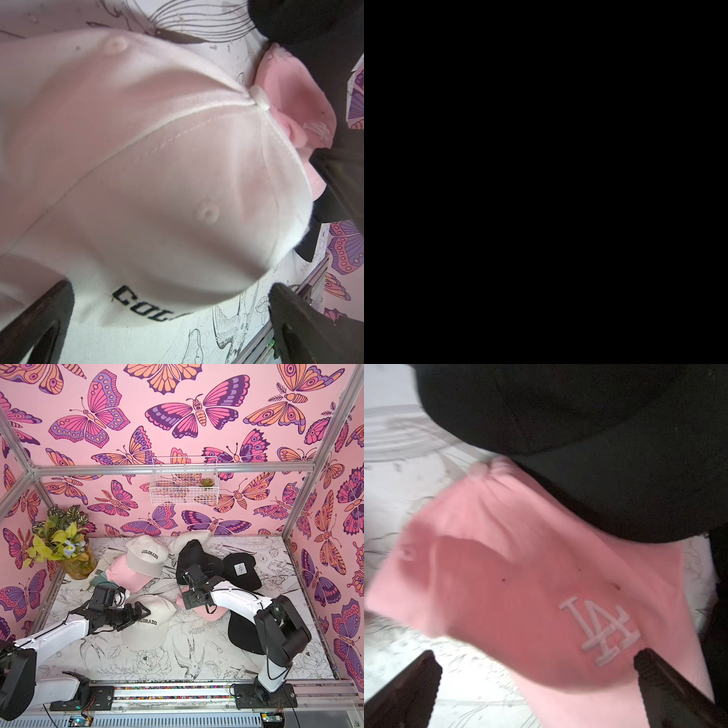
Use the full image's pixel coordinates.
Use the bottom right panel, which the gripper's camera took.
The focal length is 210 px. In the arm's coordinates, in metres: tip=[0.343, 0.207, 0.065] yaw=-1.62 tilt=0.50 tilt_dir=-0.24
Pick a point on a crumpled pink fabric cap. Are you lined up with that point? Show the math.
Crumpled pink fabric cap: pixel (518, 587)
Going straight down, the gripper lands at: (535, 645)
Gap right in the picture ~ -0.009 m
Gap up in the picture ~ 0.027 m
Picture right, in the arm's axes = (cos(yaw), sin(yaw)) = (cos(-1.62), sin(-1.62)) = (-0.049, -0.999)
Picture up, in the arm's axes = (-sin(yaw), cos(yaw)) = (0.999, -0.049)
Move = gap right * picture right + gap up * picture up = -0.009 * (-0.049, -0.999) + 0.027 * (0.999, -0.049) = (0.027, 0.008) m
Target = tip + move = (0.343, 0.207) + (0.027, 0.008) = (0.370, 0.215) m
Distance to move = sqrt(0.027**2 + 0.008**2) = 0.028 m
Lined up (within 0.02 m)? 0.028 >= 0.02, so no
